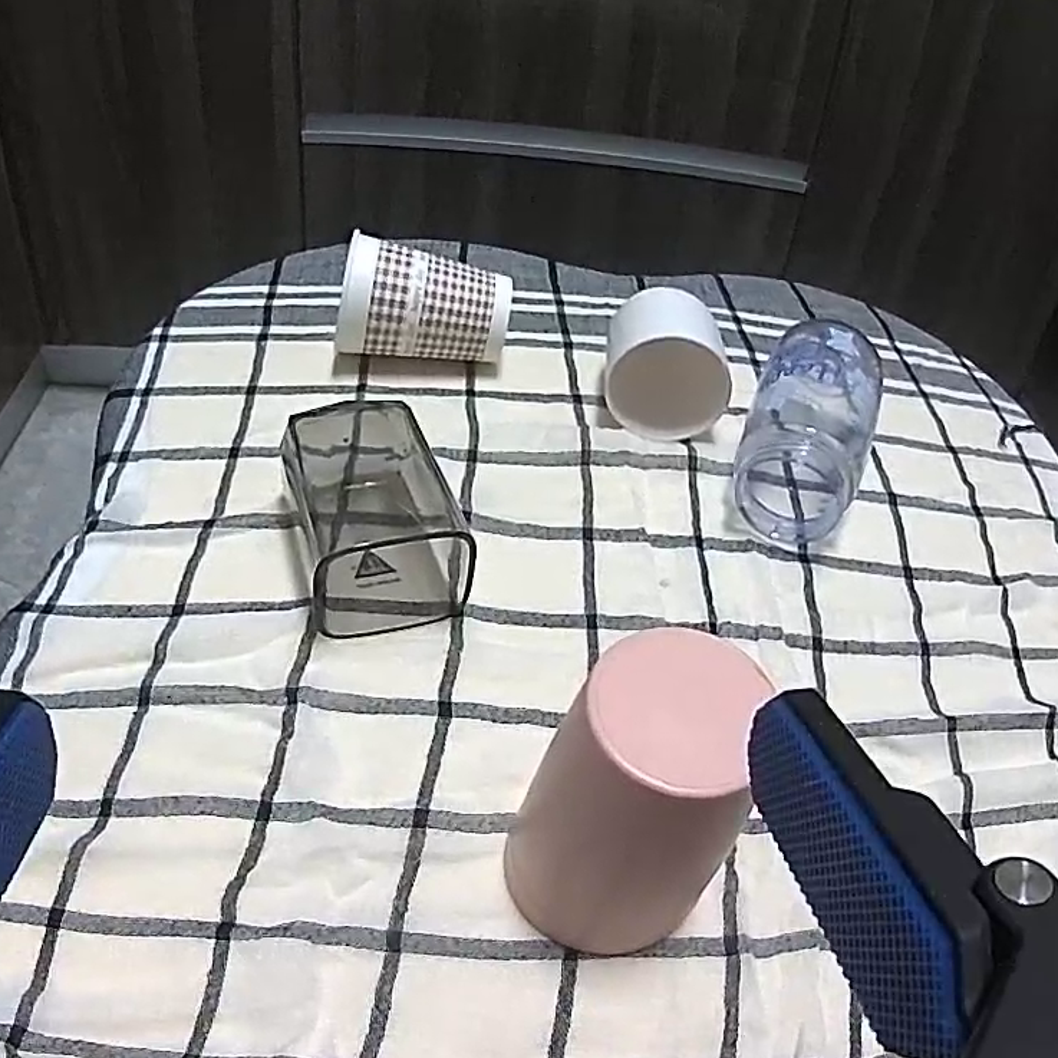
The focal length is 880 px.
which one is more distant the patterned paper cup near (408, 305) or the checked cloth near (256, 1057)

Out of the patterned paper cup near (408, 305) and the checked cloth near (256, 1057), the one further from the camera is the patterned paper cup.

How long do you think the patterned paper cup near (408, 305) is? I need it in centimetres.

The longest side of the patterned paper cup near (408, 305) is approximately 9.3 centimetres.

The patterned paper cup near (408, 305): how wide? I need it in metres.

Side to side, the width of the patterned paper cup near (408, 305) is about 0.057 metres.

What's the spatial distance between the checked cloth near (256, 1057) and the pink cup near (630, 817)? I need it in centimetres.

From the checked cloth near (256, 1057) to the pink cup near (630, 817) it is 14.7 centimetres.

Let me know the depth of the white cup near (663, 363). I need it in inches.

Seen from the camera, the white cup near (663, 363) lies at a depth of 17.4 inches.

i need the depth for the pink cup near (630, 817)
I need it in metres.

From the viewpoint of this photo, the pink cup near (630, 817) is 0.216 metres away.

